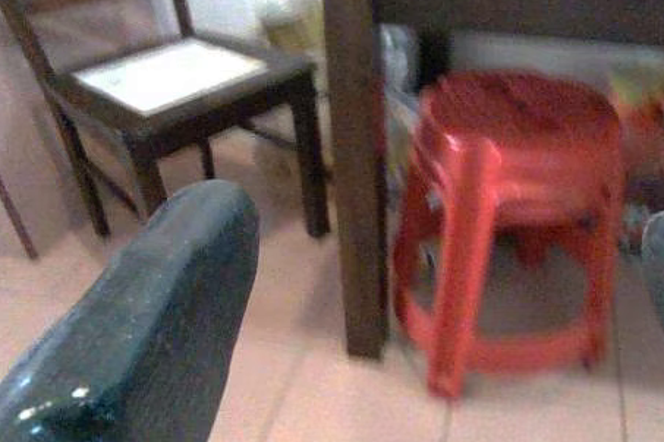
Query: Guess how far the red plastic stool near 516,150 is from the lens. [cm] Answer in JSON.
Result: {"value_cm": 79.0}
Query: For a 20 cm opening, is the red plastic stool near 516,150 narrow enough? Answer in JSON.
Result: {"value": false}
